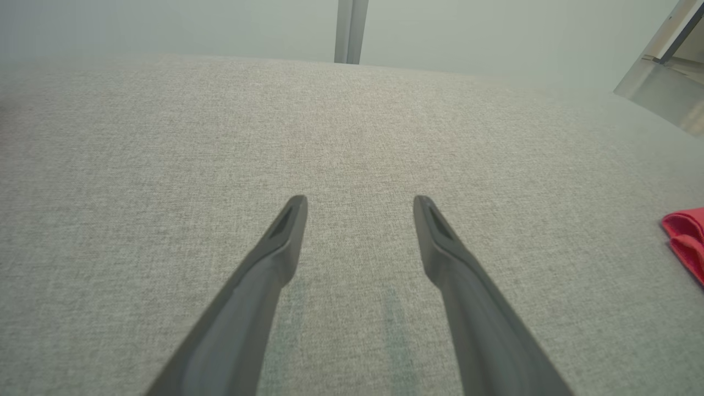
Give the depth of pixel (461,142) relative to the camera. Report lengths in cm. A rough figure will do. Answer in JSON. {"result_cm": 24}
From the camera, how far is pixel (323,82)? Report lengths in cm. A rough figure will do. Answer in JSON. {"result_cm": 30}
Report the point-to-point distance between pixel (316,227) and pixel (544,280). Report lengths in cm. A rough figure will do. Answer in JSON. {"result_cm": 14}
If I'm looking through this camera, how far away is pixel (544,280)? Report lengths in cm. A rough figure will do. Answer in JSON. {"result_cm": 16}
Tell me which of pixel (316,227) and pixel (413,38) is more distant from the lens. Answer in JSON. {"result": "pixel (413,38)"}
